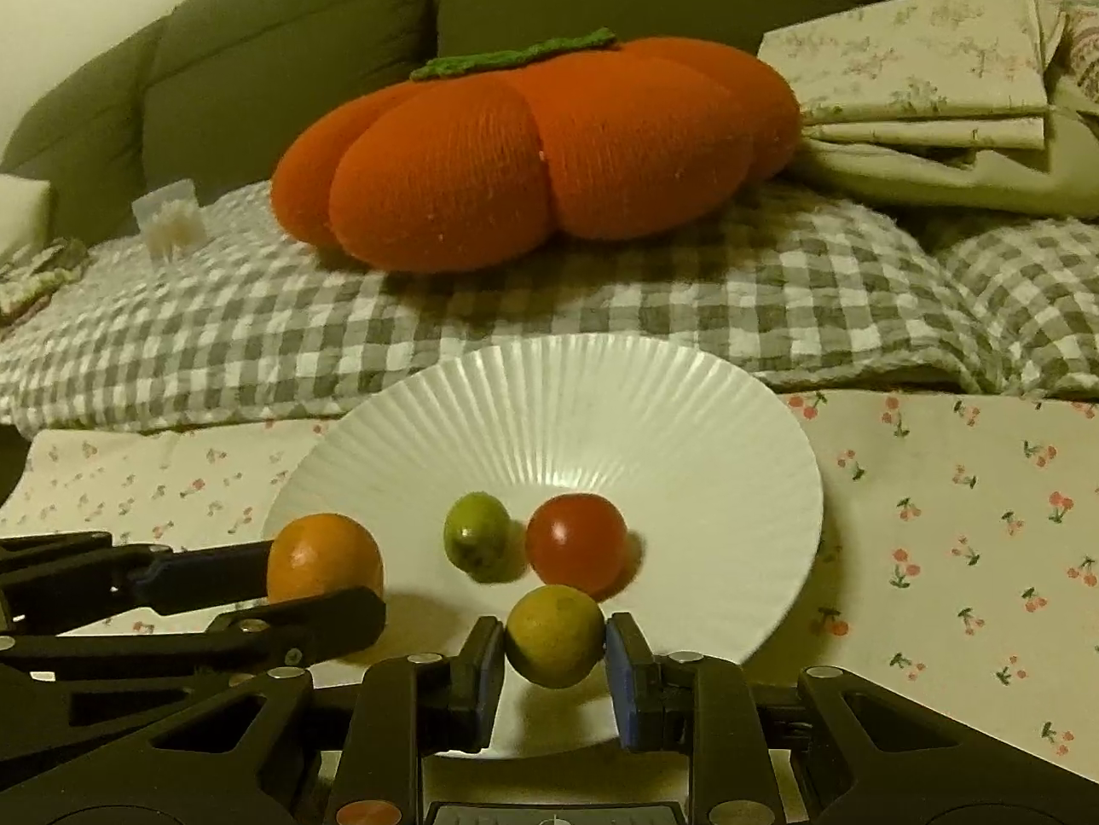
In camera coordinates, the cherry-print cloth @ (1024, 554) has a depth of 20.2 cm.
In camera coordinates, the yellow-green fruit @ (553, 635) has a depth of 12.7 cm.
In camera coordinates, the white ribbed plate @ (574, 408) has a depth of 28.9 cm.
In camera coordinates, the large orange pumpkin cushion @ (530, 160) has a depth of 28.6 cm.
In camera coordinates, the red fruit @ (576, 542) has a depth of 21.7 cm.
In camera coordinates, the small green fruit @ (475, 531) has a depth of 23.5 cm.
